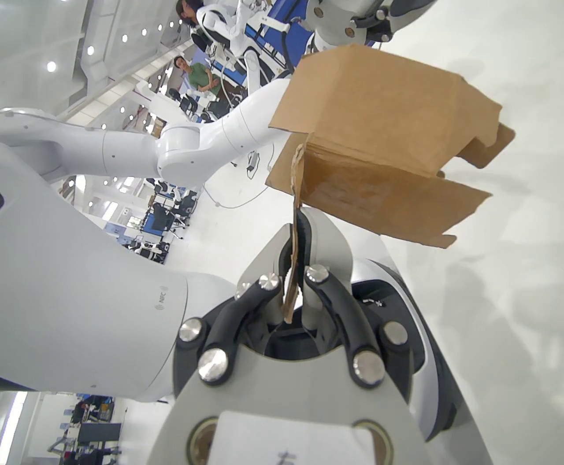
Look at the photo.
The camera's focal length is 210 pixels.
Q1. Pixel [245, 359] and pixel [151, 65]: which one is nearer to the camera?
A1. pixel [245, 359]

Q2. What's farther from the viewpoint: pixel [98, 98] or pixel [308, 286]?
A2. pixel [98, 98]

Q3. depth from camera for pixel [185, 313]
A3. 32.1 centimeters

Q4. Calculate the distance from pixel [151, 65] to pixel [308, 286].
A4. 732.4 centimeters

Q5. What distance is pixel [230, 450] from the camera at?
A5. 4.3 centimeters

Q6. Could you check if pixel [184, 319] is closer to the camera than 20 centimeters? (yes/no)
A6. no

